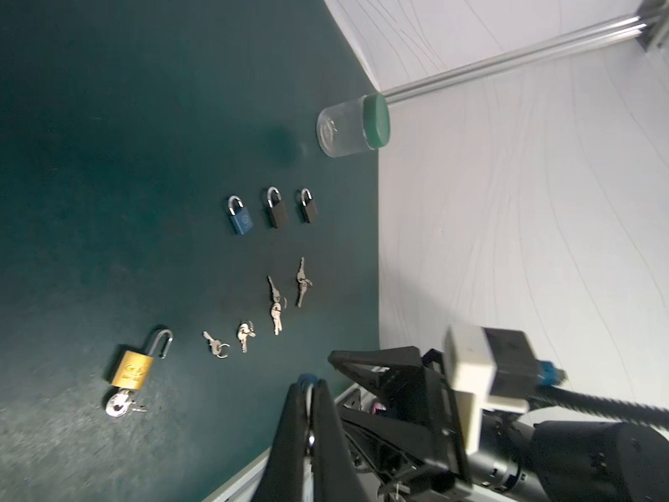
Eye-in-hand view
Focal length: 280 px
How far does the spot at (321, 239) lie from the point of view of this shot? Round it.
51 centimetres
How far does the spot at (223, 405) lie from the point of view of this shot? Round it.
31 centimetres
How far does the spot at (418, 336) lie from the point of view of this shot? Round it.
80 centimetres
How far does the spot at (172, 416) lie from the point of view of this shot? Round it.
25 centimetres
